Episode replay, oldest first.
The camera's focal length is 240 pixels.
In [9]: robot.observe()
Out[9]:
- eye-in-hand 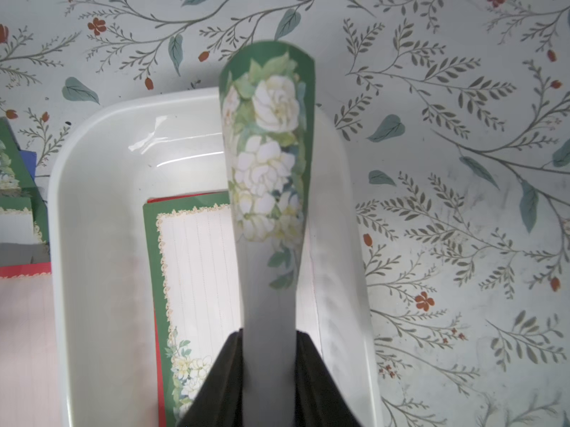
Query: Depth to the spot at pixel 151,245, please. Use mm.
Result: That's 184 mm.
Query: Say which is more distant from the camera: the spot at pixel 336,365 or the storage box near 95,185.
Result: It would be the spot at pixel 336,365.
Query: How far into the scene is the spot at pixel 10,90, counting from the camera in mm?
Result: I'd say 181 mm.
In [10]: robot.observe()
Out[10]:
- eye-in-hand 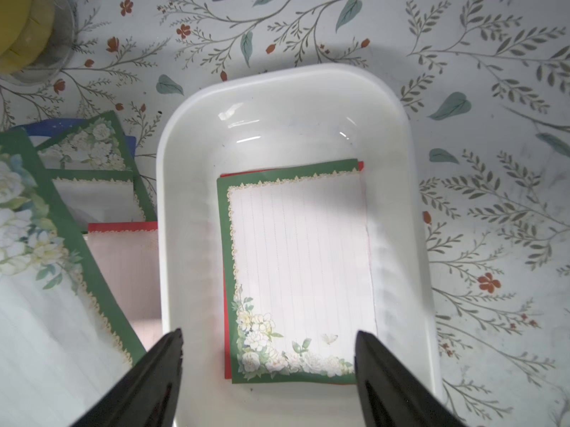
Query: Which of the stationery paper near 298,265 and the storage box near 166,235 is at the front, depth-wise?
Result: That would be the storage box.
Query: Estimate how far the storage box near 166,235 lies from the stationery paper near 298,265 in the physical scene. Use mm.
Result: Roughly 107 mm in a straight line.
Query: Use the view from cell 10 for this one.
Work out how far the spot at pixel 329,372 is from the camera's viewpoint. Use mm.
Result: Maybe 200 mm.
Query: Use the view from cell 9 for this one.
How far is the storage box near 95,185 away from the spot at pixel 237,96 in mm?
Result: roughly 135 mm
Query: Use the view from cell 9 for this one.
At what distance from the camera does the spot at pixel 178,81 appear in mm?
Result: I'd say 192 mm.
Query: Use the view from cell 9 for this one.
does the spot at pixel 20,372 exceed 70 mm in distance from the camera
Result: yes
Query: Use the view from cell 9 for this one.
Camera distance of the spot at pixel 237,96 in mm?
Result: The depth is 72 mm.
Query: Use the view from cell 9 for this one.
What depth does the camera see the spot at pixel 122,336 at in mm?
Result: Approximately 164 mm.
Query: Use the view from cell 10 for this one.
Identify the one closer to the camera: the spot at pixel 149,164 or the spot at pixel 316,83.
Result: The spot at pixel 316,83 is nearer.
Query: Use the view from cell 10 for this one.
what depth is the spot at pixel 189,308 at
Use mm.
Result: I'd say 181 mm.
